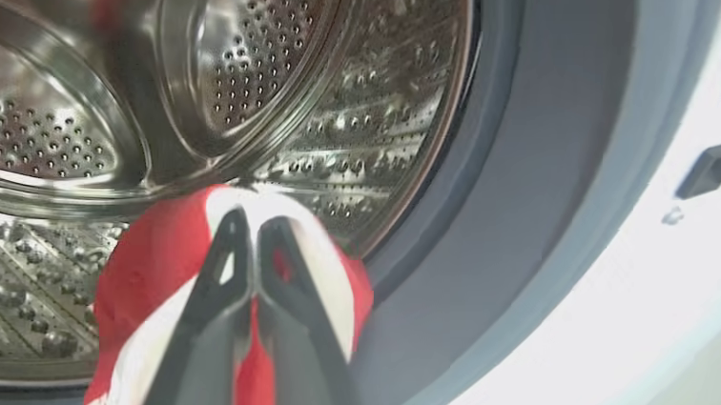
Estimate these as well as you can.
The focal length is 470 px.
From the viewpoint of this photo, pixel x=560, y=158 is 0.20 meters away.
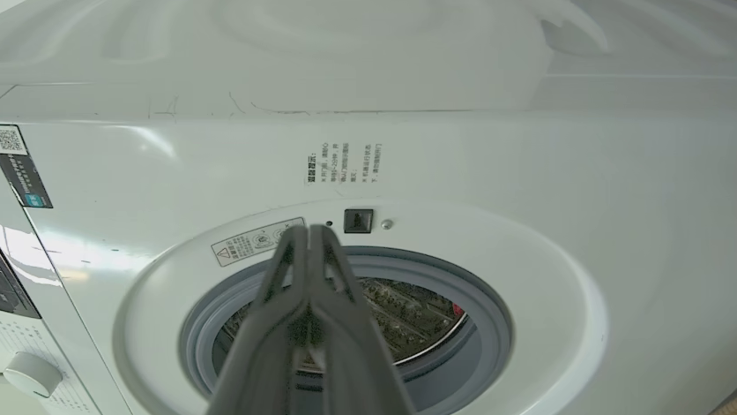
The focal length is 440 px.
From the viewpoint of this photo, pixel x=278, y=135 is 0.26 meters away.
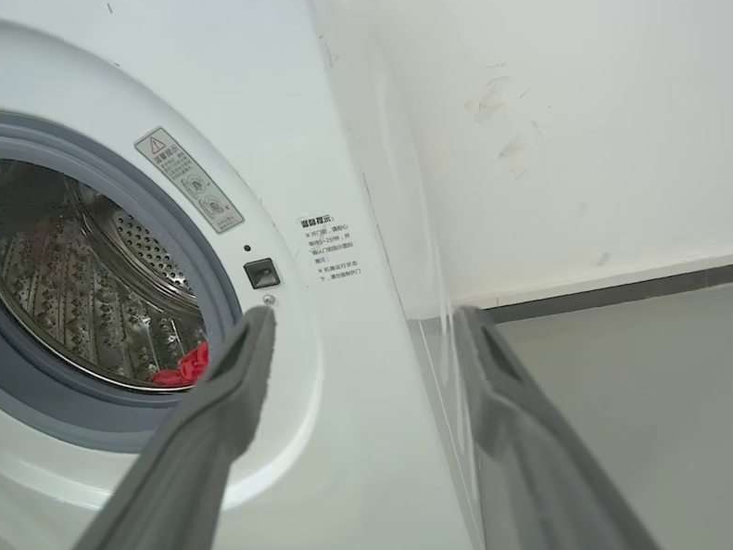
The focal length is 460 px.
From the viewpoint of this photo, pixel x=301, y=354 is 0.38 meters away.
